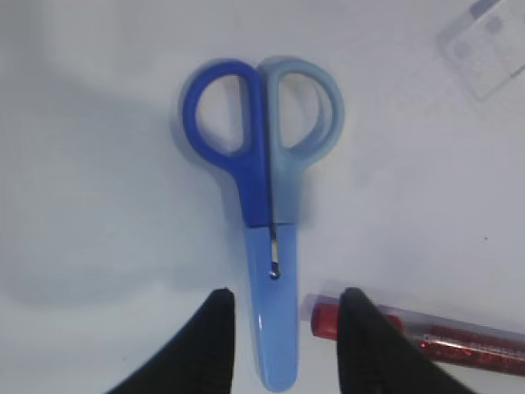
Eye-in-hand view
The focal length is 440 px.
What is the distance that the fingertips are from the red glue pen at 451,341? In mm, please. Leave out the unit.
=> 87
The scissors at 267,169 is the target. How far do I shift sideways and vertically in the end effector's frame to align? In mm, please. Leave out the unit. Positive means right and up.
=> [-7, 29]
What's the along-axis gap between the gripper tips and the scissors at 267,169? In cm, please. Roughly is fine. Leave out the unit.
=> 4
